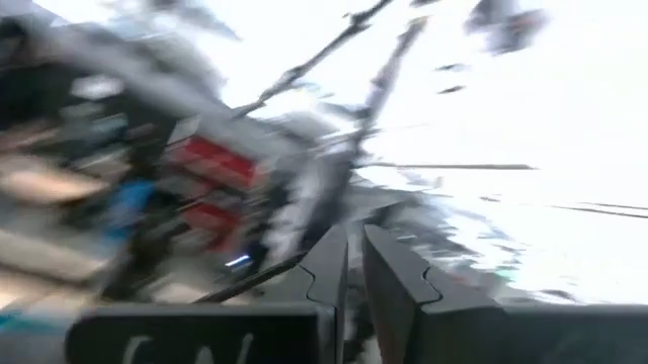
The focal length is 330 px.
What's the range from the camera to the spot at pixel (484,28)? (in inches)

about 92.4 in

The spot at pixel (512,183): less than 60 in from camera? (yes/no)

no

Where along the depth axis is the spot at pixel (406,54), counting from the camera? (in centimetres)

about 260.5 cm

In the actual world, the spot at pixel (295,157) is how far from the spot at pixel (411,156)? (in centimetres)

about 105.6 cm

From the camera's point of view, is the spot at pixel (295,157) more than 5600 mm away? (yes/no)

no

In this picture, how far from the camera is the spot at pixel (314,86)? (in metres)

about 2.923 m

